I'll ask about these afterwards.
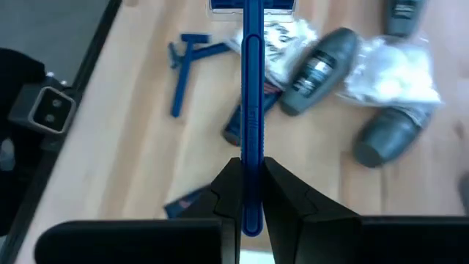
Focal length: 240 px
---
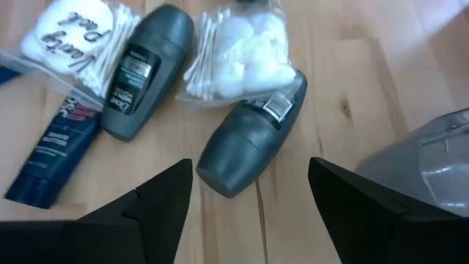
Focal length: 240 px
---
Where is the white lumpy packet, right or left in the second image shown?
Left.
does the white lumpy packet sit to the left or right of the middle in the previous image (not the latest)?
Right.
